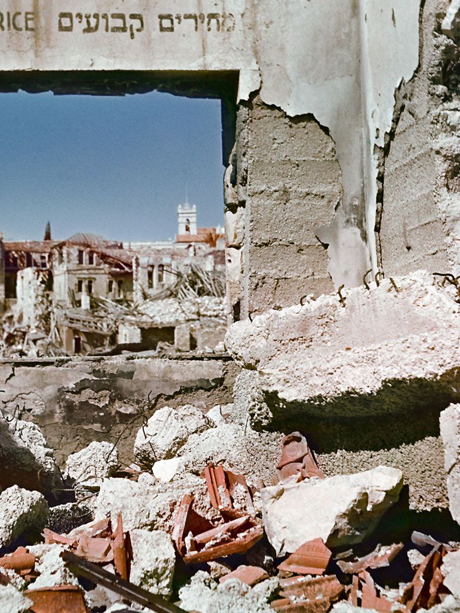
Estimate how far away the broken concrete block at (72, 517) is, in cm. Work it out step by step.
Endpoints: (46, 523), (93, 512)
Real span: about 25.7 cm
Span in the image = sqrt((93 - 46)^2 + (523 - 512)^2) = 48 px
Focal length: about 780 px
Depth = focal length * real span / span in the image = 780 * 25.7 / 48 = 417.6 cm
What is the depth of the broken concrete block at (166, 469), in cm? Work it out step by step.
Endpoints: (151, 468), (178, 468)
Real span: about 15.8 cm
Span in the image = 178 - 151 = 27 px
Depth = focal length * real span / span in the image = 780 * 15.8 / 27 = 456.4 cm
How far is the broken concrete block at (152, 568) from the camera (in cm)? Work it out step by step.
Endpoints: (154, 530), (155, 594)
Real span: about 27.1 cm
Span in the image = sqrt((155 - 154)^2 + (594 - 530)^2) = 64 px
Depth = focal length * real span / span in the image = 780 * 27.1 / 64 = 330.3 cm
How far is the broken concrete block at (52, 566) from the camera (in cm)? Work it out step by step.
Endpoints: (27, 586), (77, 585)
Real span: about 21.8 cm
Span in the image = sqrt((77 - 27)^2 + (586 - 585)^2) = 50 px
Depth = focal length * real span / span in the image = 780 * 21.8 / 50 = 340.1 cm
